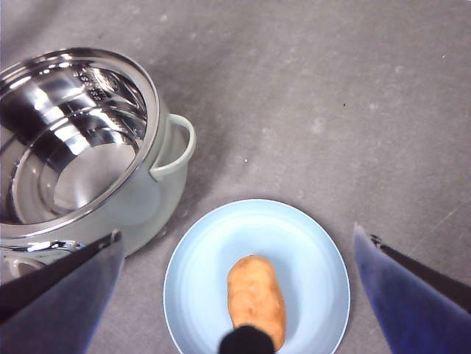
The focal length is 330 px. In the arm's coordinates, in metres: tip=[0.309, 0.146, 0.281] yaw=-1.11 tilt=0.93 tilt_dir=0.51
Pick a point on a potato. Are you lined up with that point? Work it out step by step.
Potato: at (255, 299)
Going straight down, the gripper lands at: (254, 324)
Gap right in the picture ≈ 0.001 m
Gap up in the picture ≈ 0.023 m
Picture right, in the arm's axes = (cos(yaw), sin(yaw)) = (cos(-1.11), sin(-1.11)) = (0.445, -0.896)
Picture up, in the arm's axes = (-sin(yaw), cos(yaw)) = (0.896, 0.445)
Move = gap right × picture right + gap up × picture up = 0.001 × (0.445, -0.896) + 0.023 × (0.896, 0.445) = (0.021, 0.009) m
Target = tip + move = (0.309, 0.146) + (0.021, 0.009) = (0.330, 0.155) m
Distance to move = √(0.021² + 0.009²) = 0.023 m
Lined up (within 0.02 m)? 0.023 ≥ 0.02, so no
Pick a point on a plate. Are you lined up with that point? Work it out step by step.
Plate: at (309, 251)
Going straight down, the gripper lands at: (254, 324)
Gap right in the picture ≈ 0.065 m
Gap up in the picture ≈ 0.083 m
Picture right, in the arm's axes = (cos(yaw), sin(yaw)) = (cos(-1.11), sin(-1.11)) = (0.445, -0.896)
Picture up, in the arm's axes = (-sin(yaw), cos(yaw)) = (0.896, 0.445)
Move = gap right × picture right + gap up × picture up = 0.065 × (0.445, -0.896) + 0.083 × (0.896, 0.445) = (0.103, -0.021) m
Target = tip + move = (0.309, 0.146) + (0.103, -0.021) = (0.412, 0.125) m
Distance to move = √(0.103² + (-0.021)²) = 0.105 m
Lined up (within 0.02 m)? 0.105 ≥ 0.02, so no
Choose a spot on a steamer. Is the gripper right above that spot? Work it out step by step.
Steamer: at (74, 141)
Going straight down, the gripper lands at: (254, 324)
Gap right in the picture ≈ -0.245 m
Gap up in the picture ≈ 0.235 m
Picture right, in the arm's axes = (cos(yaw), sin(yaw)) = (cos(-1.11), sin(-1.11)) = (0.445, -0.896)
Picture up, in the arm's axes = (-sin(yaw), cos(yaw)) = (0.896, 0.445)
Move = gap right × picture right + gap up × picture up = -0.245 × (0.445, -0.896) + 0.235 × (0.896, 0.445) = (0.102, 0.324) m
Target = tip + move = (0.309, 0.146) + (0.102, 0.324) = (0.411, 0.470) m
Distance to move = √(0.102² + 0.324²) = 0.340 m
Lined up (within 0.02 m)? 0.340 ≥ 0.02, so no
